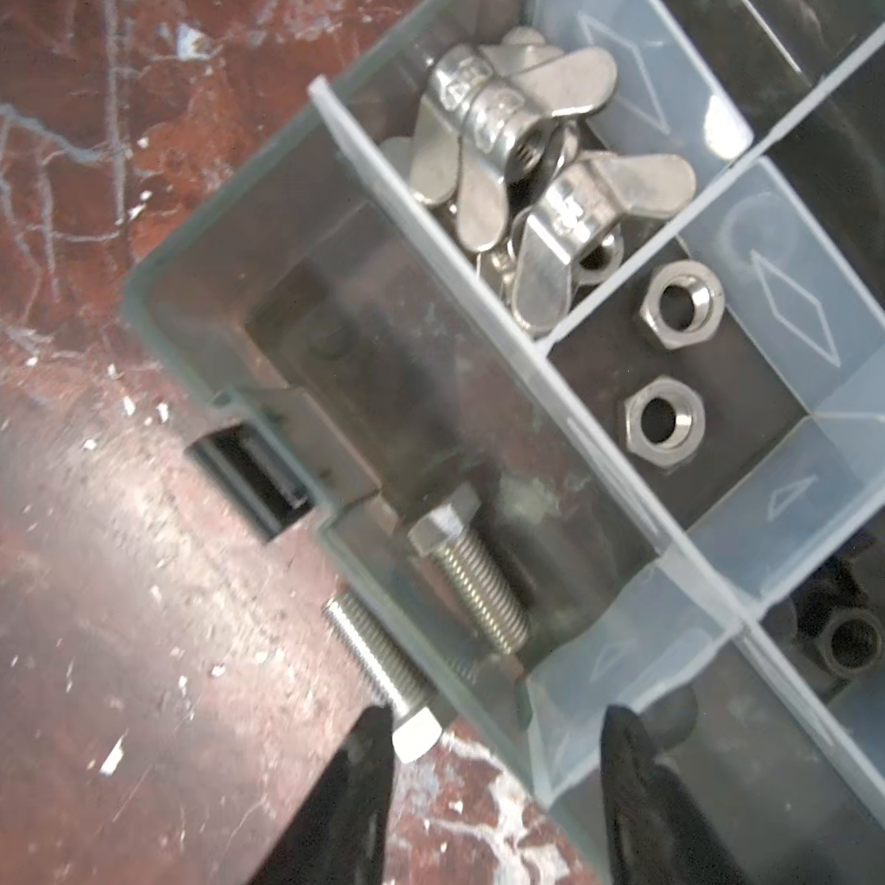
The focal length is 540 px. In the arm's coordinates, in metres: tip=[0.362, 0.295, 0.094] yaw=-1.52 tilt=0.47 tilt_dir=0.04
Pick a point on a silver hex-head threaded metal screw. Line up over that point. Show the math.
Silver hex-head threaded metal screw: pixel (444, 538)
Where the gripper would land: (484, 605)
Error right in the picture ≈ -0.012 m
Error up in the picture ≈ 0.021 m
Picture right, in the arm's axes = (cos(yaw), sin(yaw)) = (cos(-1.52), sin(-1.52)) = (0.051, -0.999)
Picture up, in the arm's axes = (-sin(yaw), cos(yaw)) = (0.999, 0.051)
Move = error right * picture right + error up * picture up = -0.012 * (0.051, -0.999) + 0.021 * (0.999, 0.051) = (0.020, 0.013) m
Goal = tip + move = (0.362, 0.295) + (0.020, 0.013) = (0.382, 0.308) m
Distance to move = sqrt(0.020^2 + 0.013^2) = 0.024 m
Lined up to begin with (within 0.02 m)? 0.024 >= 0.02, so no
